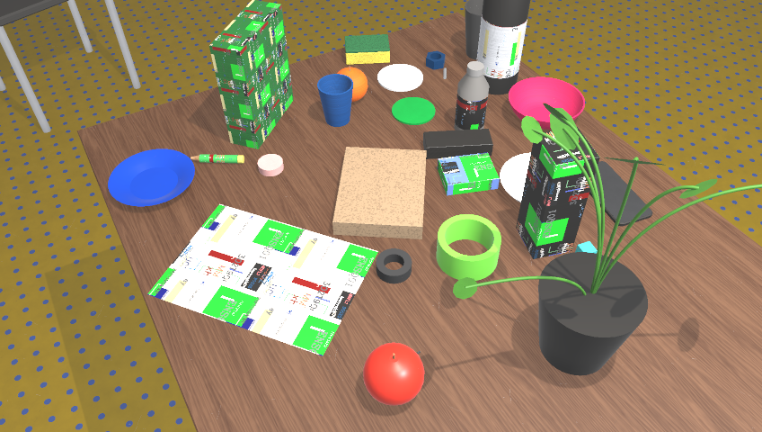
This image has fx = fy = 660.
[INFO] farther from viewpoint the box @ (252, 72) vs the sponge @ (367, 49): the sponge
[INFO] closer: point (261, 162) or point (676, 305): point (676, 305)
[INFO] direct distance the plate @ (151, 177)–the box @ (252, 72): 0.3 m
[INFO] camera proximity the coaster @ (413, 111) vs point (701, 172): the coaster @ (413, 111)
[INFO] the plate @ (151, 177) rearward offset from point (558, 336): 0.3 m
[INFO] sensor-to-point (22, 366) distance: 1.8 m
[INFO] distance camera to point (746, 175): 2.2 m
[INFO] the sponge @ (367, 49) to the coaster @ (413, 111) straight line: 0.2 m
